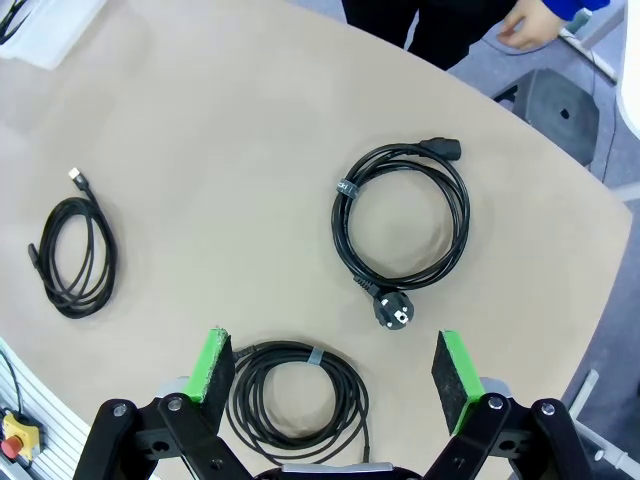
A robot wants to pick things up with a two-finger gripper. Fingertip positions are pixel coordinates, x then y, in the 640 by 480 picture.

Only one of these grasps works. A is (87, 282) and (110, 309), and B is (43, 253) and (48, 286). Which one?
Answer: A

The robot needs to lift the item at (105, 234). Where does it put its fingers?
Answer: [[73, 272], [91, 281]]

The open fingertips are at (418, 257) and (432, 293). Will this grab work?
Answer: Yes

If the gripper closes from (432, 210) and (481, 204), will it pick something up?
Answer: Yes

